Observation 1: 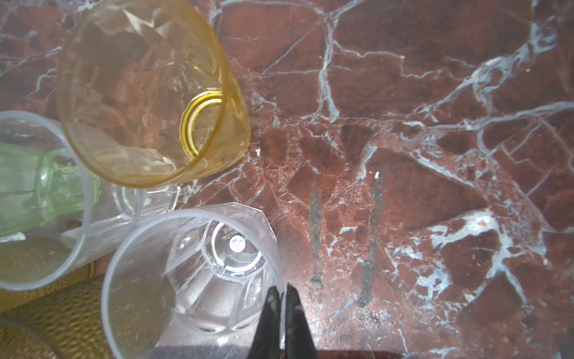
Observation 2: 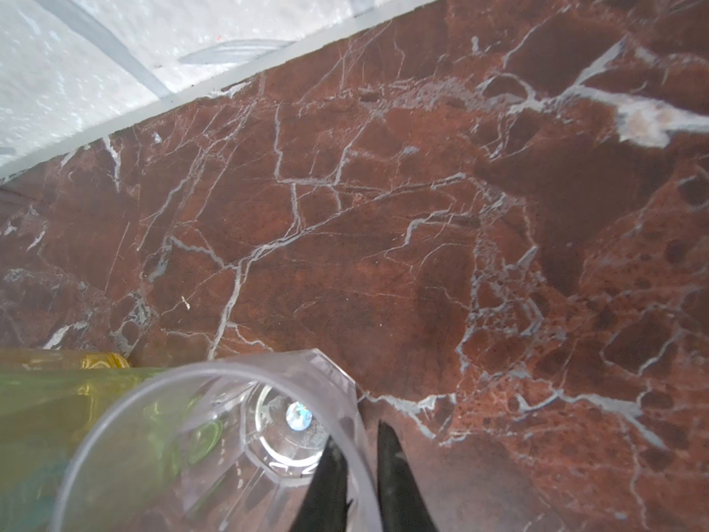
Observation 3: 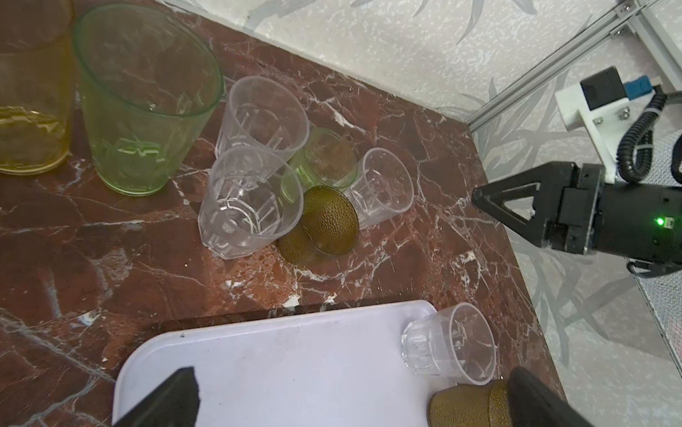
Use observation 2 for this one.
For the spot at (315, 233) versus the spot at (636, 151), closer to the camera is the spot at (636, 151).
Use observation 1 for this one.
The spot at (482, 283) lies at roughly 16.3 cm from the camera.
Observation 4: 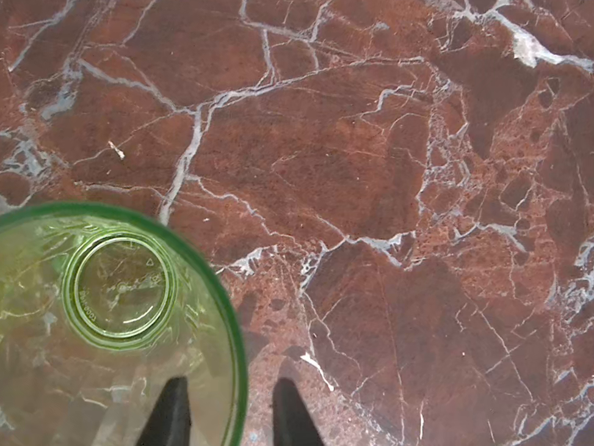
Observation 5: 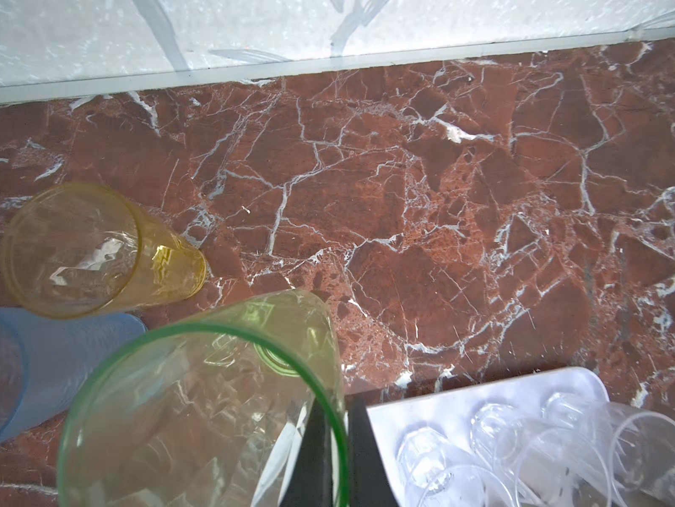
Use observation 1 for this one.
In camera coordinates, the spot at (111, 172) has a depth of 9.9 cm.
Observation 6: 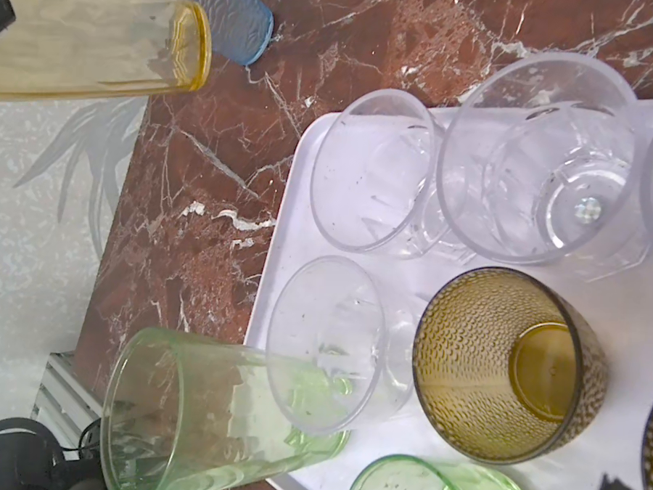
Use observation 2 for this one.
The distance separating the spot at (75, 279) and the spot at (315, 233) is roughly 24.3 cm.
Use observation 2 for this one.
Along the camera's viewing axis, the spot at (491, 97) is 16.1 cm out.
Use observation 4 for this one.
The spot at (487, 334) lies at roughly 29.2 cm from the camera.
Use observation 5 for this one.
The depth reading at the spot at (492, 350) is 32.9 cm.
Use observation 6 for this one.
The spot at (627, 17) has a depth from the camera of 26.9 cm.
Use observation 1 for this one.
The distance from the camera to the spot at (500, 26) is 15.8 cm.
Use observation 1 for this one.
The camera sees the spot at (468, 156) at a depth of 16.2 cm.
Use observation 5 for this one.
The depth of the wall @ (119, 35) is 32.8 cm.
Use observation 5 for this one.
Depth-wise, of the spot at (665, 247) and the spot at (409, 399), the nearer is the spot at (409, 399).
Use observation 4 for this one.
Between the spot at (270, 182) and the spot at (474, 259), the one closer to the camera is the spot at (270, 182).
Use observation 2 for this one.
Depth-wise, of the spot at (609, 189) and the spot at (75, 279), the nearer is the spot at (609, 189).
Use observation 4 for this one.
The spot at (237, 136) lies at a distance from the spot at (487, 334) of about 19.8 cm.
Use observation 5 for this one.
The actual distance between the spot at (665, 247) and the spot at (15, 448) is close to 77.9 cm.
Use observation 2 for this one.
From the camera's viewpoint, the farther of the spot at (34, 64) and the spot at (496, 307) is the spot at (34, 64).
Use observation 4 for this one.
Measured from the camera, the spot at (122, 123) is 22.1 cm away.
